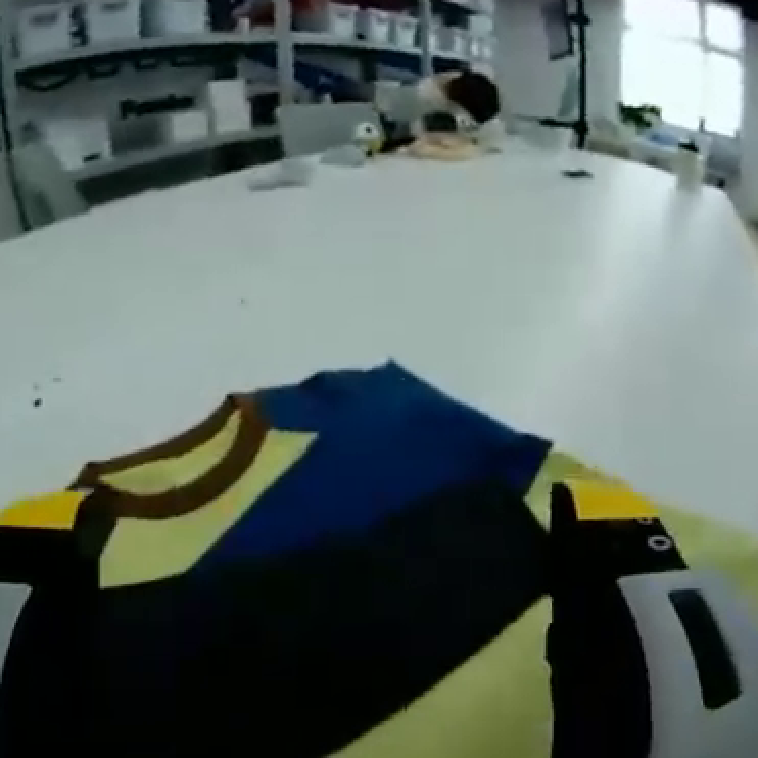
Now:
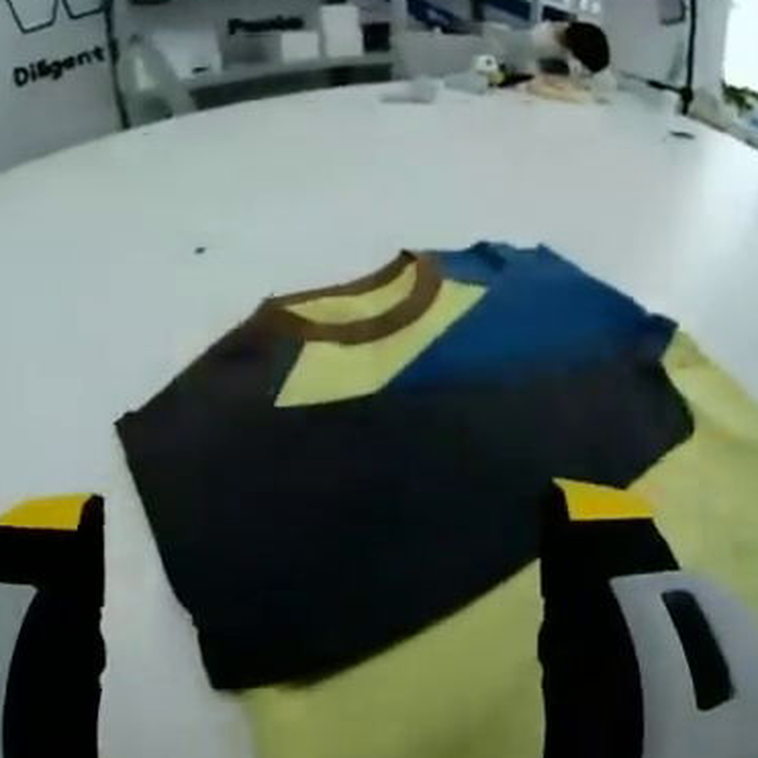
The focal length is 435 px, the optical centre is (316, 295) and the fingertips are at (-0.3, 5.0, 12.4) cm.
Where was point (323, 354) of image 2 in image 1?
[136, 531]
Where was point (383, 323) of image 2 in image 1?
[199, 490]
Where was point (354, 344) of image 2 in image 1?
[168, 516]
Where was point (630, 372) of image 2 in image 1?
[492, 507]
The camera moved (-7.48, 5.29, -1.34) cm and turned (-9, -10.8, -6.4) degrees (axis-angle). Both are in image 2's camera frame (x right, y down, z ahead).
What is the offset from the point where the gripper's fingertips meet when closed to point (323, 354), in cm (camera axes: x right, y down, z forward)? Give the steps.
Same point in image 1: (136, 531)
Lens distortion: too large to triangulate
Depth by eye ≈ 25.0 cm
Right of the camera = (x - centre x) × depth / focal length = (323 - 316) × 25.0 / 435 = 0.4 cm
Down from the camera = (y - centre y) × depth / focal length = (354 - 295) × 25.0 / 435 = 3.4 cm
From the fingertips = (right, down, depth) - fingertips = (0.4, 3.4, 25.0) - (-0.3, 5.0, 12.4) = (0.7, -1.6, 12.6) cm
Would closing now pinch that exact spot? no
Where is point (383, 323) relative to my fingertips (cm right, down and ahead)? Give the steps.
Same point in image 1: (199, 490)
Lens distortion: too large to triangulate
Depth by eye ≈ 26.9 cm
Right of the camera = (x - centre x) × depth / focal length = (383 - 316) × 26.9 / 435 = 4.1 cm
Down from the camera = (y - centre y) × depth / focal length = (323 - 295) × 26.9 / 435 = 1.7 cm
From the fingertips = (right, down, depth) - fingertips = (4.1, 1.7, 26.9) - (-0.3, 5.0, 12.4) = (4.4, -3.3, 14.5) cm
Would closing now pinch that exact spot? no
